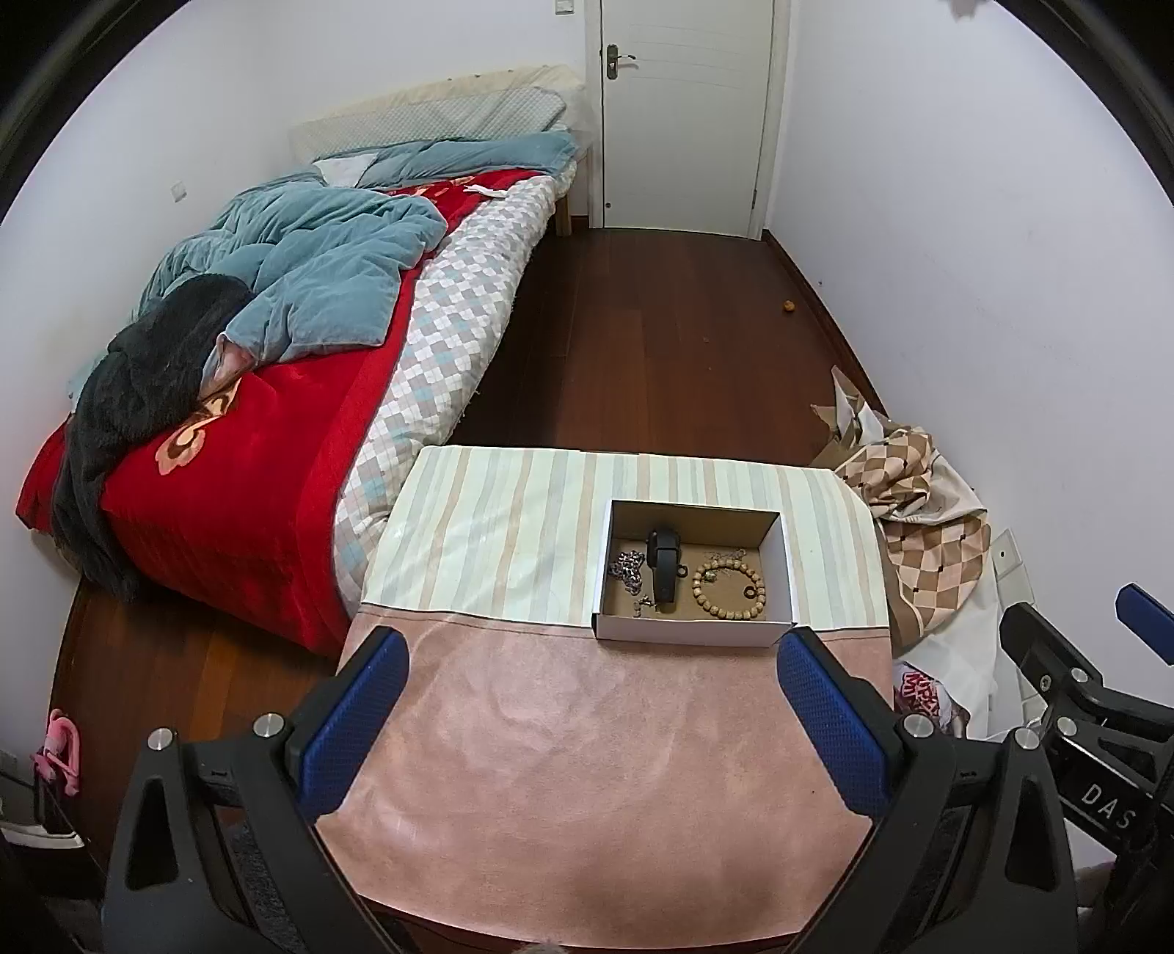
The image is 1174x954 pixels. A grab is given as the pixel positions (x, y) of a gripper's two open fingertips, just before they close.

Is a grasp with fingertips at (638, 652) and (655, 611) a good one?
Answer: Yes

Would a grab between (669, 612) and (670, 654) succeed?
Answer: Yes

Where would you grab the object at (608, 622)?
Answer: [[652, 649], [674, 616]]

